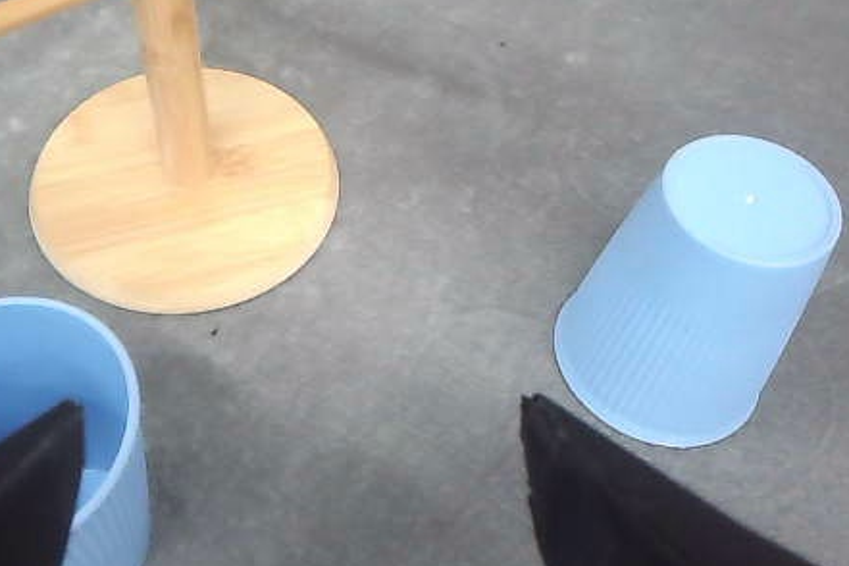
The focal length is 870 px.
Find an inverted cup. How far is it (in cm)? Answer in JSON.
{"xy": [699, 289], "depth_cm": 29.3}
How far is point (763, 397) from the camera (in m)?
0.365
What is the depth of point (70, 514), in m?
0.117
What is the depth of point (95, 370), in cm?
28.6
